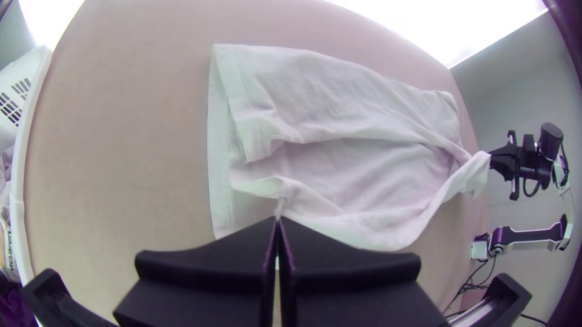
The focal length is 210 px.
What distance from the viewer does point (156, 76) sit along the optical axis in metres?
0.189

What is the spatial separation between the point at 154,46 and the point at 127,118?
0.102 meters

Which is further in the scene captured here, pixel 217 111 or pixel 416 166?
pixel 416 166

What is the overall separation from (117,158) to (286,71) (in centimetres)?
20.0

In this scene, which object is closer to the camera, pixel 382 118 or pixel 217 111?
pixel 217 111

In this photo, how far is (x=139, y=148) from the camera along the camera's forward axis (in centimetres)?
17.1

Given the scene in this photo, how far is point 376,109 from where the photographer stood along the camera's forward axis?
0.279 metres

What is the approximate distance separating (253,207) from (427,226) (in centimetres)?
31.4

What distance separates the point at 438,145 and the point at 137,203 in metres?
0.496

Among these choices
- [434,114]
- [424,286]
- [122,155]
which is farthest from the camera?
[434,114]

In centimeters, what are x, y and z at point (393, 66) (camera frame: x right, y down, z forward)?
(25.3, -22.0, 36.4)

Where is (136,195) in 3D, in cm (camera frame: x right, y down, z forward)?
(-13.0, 2.6, 16.1)

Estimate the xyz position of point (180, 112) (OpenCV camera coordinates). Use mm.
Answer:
(-97, -56, 193)

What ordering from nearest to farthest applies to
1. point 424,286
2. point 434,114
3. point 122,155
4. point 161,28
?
point 122,155, point 161,28, point 424,286, point 434,114

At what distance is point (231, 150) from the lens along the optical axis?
0.203 meters

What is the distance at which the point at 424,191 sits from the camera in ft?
0.987

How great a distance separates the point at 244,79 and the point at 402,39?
546 mm

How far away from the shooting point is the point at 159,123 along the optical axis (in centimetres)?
18.3

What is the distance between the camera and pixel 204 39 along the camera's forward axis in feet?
0.722

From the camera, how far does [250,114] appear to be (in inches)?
7.51

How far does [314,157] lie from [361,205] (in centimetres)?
8.7

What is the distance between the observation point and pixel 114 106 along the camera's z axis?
16.7cm

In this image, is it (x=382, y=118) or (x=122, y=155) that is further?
(x=382, y=118)
